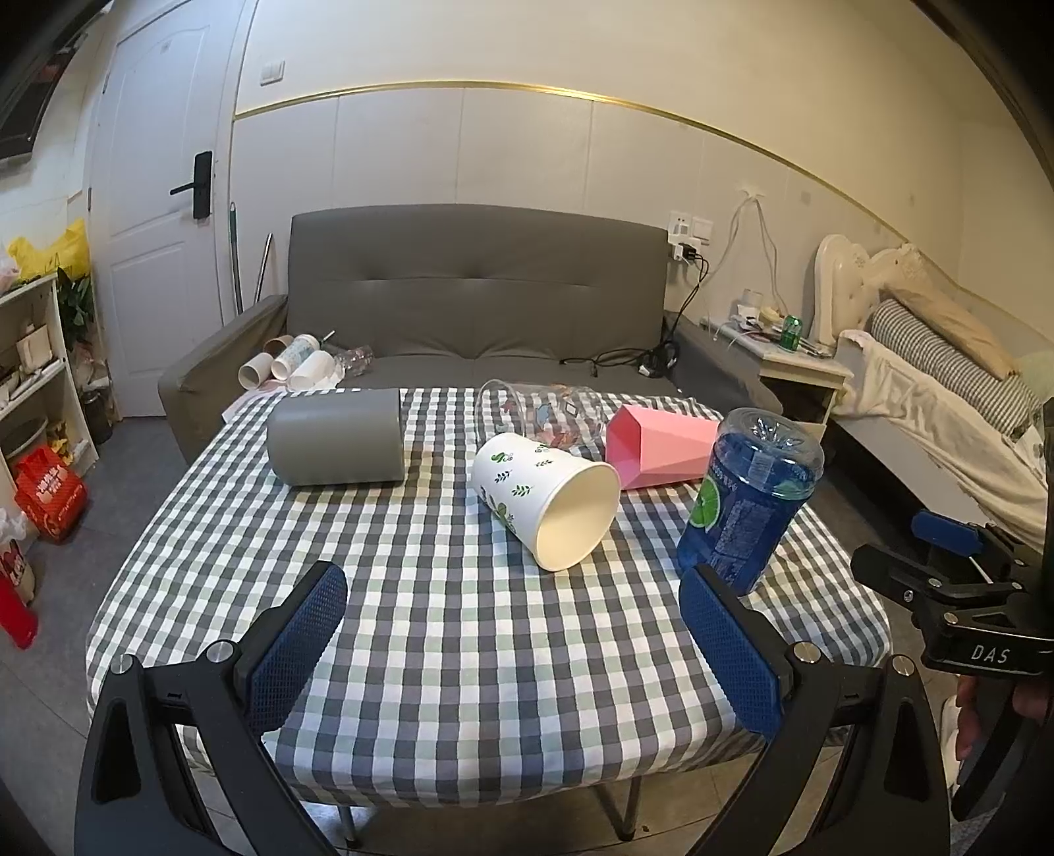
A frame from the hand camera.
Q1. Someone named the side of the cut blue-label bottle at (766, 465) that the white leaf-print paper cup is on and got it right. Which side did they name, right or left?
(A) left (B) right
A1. (A)

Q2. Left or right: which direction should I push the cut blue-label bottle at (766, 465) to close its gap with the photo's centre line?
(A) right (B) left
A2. (B)

